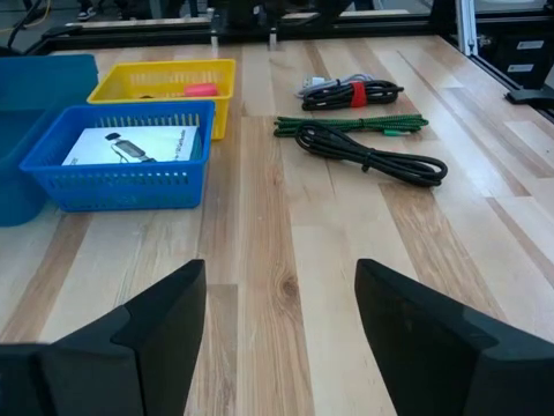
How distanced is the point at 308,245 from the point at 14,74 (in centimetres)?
44.3

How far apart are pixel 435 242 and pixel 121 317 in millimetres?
291

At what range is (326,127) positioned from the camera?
0.402 meters

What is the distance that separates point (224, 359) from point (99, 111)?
27.9cm

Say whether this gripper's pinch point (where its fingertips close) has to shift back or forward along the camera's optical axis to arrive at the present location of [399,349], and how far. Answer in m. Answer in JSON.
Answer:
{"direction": "back", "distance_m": 0.027}

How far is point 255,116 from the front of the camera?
1.554 ft

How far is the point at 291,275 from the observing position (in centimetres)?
28.3

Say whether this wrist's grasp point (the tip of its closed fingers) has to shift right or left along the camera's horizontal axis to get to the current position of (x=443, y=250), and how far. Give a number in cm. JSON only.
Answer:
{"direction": "right", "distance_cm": 13.0}

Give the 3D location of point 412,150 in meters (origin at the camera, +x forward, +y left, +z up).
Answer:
(0.416, -0.146, 0.062)

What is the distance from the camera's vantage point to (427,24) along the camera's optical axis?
0.723 metres

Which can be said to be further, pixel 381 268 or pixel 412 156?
pixel 412 156

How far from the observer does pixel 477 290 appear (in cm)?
27.6

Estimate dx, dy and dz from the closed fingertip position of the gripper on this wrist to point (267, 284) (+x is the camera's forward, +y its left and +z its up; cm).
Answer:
(16.6, 1.0, -3.6)

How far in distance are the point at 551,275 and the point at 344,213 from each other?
15.8 cm

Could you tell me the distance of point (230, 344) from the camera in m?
0.239

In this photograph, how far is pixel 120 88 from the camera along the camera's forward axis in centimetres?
46.2

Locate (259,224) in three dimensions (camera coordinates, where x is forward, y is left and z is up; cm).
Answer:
(32.5, 1.6, -1.5)

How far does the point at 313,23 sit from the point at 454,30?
0.847ft

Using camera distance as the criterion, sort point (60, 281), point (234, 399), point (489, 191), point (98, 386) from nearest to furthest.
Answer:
point (98, 386) → point (234, 399) → point (60, 281) → point (489, 191)

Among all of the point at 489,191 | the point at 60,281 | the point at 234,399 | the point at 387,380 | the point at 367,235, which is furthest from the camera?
the point at 489,191

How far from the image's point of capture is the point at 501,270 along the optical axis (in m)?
0.291

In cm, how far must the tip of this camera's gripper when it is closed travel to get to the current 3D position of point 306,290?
16.9

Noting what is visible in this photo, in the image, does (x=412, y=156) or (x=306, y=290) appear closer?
(x=306, y=290)

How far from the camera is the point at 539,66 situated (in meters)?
0.768

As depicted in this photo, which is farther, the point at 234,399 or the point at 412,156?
the point at 412,156

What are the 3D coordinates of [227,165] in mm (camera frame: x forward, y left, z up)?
(390, 52, 44)

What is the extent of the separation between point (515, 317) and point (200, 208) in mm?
255
